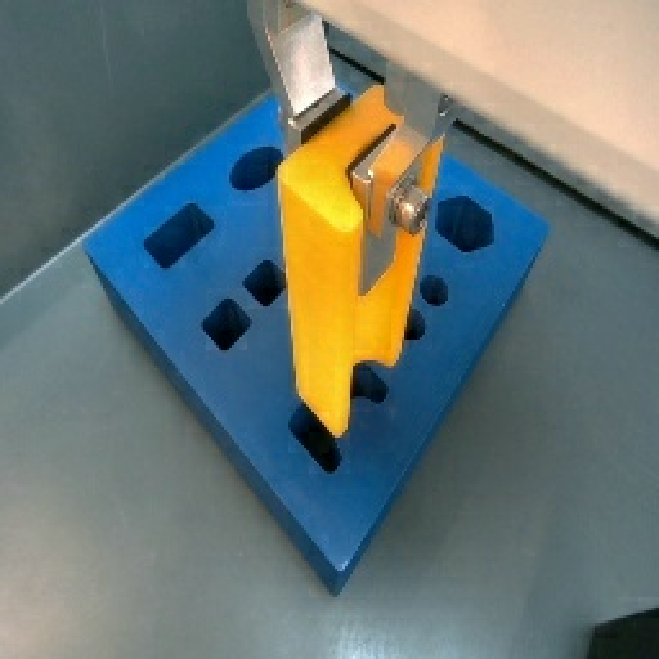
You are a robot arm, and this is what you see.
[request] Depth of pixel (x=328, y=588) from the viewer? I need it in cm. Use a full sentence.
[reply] From where the picture was taken, pixel (x=328, y=588) is about 21.7 cm away.
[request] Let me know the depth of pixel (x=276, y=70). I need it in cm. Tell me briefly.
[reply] Pixel (x=276, y=70) is at a depth of 11.3 cm.
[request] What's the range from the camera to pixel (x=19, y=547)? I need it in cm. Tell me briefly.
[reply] From the lens, pixel (x=19, y=547) is about 22.7 cm away.
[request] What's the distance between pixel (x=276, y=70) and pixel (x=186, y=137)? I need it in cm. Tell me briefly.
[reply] Pixel (x=276, y=70) and pixel (x=186, y=137) are 30.5 cm apart.
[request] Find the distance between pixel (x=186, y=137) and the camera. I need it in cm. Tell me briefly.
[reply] Judging by eye, pixel (x=186, y=137) is 38.3 cm from the camera.
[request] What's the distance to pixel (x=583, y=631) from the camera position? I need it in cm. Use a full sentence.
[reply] From where the picture was taken, pixel (x=583, y=631) is about 21.4 cm away.
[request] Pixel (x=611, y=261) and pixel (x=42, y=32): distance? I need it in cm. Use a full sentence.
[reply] Pixel (x=42, y=32) lies at a distance from pixel (x=611, y=261) of about 45.5 cm.
